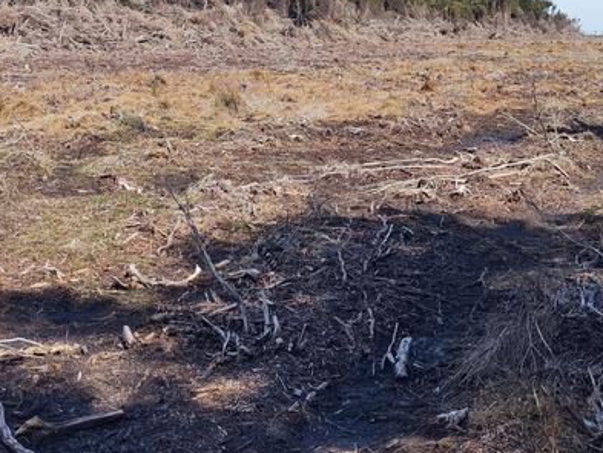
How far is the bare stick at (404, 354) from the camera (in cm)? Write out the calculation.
Opposite edges: (405, 336), (400, 378)
Physical span ≈ 24.8 cm
Span in the image = √((405 − 400)² + (378 − 336)²) = 42 px
Focal length ≈ 900 px
Distance from the camera = focal length × physical span ÷ span in the image = 900 × 24.8 ÷ 42 = 531.4 cm
